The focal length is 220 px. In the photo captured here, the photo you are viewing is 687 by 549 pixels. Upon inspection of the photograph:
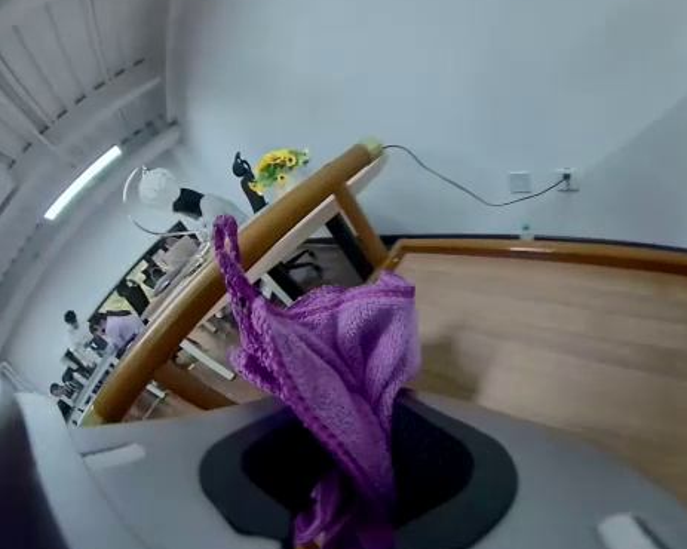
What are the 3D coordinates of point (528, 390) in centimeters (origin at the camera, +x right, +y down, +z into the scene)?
(11.2, 7.2, 9.9)

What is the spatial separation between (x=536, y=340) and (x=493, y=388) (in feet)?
0.147

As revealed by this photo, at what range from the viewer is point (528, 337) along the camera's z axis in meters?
0.119

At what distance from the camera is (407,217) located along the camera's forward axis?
1.307 metres

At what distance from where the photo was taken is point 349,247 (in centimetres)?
85.3

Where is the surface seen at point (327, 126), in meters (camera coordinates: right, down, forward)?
(-0.113, -0.886, 1.202)

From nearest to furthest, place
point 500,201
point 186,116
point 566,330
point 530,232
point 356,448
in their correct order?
point 356,448
point 566,330
point 530,232
point 500,201
point 186,116

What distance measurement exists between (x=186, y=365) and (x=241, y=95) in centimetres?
272.5

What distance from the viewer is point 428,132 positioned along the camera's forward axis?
848 mm

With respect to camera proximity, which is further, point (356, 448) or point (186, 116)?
point (186, 116)

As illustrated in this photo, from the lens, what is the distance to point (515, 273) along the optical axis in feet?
0.513

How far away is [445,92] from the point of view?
66.5 cm

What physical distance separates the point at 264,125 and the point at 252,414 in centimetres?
203.3

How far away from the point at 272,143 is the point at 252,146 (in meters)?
0.397

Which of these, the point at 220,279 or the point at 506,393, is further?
the point at 220,279

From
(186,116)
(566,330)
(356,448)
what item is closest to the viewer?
(356,448)

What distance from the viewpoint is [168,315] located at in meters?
0.136

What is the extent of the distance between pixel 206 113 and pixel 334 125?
198.3cm

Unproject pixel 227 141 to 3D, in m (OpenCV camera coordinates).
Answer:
(-1.346, -1.506, 2.214)

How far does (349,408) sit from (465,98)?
101.1 cm

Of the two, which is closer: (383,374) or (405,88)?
(383,374)

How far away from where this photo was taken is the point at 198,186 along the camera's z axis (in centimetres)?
355.7

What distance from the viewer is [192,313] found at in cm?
14.3
